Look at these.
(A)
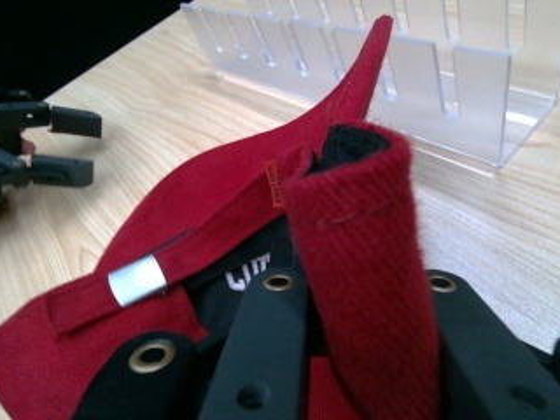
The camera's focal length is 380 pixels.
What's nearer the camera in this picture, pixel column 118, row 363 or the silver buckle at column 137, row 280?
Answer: pixel column 118, row 363
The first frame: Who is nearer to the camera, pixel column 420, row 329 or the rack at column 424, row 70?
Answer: pixel column 420, row 329
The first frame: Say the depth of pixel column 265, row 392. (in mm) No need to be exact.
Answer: 53 millimetres
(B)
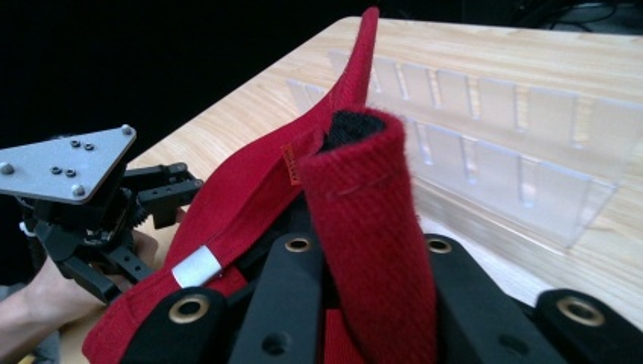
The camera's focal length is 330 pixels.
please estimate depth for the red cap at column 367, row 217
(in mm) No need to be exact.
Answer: 57 millimetres
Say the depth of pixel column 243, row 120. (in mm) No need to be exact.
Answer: 475 millimetres
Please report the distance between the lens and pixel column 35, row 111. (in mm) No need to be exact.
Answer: 684 millimetres
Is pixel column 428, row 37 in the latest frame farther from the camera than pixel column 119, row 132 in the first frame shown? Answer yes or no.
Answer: yes
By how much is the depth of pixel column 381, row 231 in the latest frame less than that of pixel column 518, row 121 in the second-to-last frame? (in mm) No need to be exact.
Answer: 150 millimetres
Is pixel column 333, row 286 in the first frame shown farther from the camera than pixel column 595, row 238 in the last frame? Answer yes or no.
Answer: no
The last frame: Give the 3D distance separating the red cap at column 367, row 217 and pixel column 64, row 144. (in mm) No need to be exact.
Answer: 205 millimetres
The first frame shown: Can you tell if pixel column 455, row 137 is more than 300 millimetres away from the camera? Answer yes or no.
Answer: no
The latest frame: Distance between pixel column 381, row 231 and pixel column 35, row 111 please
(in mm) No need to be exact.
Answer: 886 millimetres
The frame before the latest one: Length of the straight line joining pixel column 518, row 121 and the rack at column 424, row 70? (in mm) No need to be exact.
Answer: 71 millimetres
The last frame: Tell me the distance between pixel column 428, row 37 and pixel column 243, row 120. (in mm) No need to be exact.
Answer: 290 millimetres
